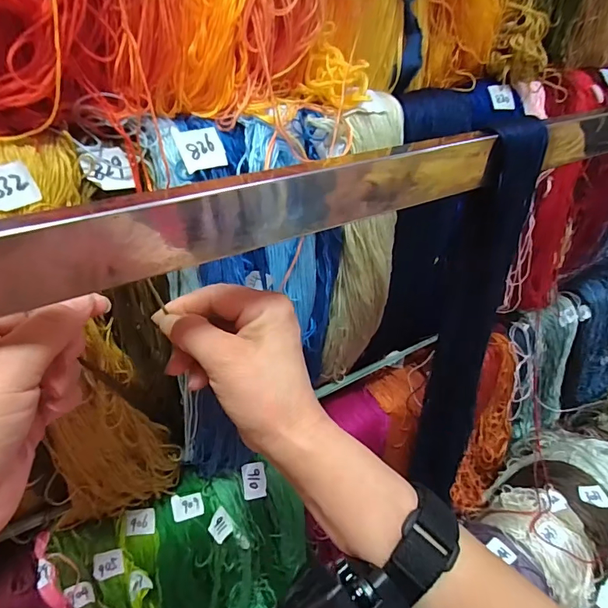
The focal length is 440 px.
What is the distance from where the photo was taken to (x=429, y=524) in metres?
0.21

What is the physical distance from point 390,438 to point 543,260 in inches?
10.02

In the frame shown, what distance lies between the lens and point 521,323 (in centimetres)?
56.5

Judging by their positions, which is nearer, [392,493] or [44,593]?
[392,493]

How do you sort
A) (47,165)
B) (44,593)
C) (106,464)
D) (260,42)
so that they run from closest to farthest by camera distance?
(47,165) < (260,42) < (106,464) < (44,593)

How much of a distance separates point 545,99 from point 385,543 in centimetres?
37.7

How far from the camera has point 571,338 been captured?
60.9 cm

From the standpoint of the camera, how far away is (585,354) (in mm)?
661

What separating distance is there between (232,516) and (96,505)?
11.8 cm

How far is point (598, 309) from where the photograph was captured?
2.066 ft

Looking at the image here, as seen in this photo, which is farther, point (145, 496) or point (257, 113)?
point (145, 496)

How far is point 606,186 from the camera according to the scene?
49.2 centimetres

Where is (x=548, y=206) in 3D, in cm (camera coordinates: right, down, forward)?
(24.0, -9.6, 43.3)

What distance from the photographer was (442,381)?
14.39 inches

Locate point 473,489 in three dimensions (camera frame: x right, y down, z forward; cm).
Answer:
(20.5, 22.4, 53.3)

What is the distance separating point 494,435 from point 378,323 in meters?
0.31

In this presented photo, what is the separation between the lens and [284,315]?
233mm

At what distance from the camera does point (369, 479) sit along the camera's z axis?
21.8 cm

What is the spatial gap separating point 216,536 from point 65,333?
26.9 cm

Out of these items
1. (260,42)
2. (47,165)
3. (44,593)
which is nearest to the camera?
(47,165)

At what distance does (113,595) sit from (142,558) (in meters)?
0.03

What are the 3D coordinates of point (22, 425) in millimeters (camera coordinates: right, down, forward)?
(-105, 46, 166)

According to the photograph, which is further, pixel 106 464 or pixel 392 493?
pixel 106 464
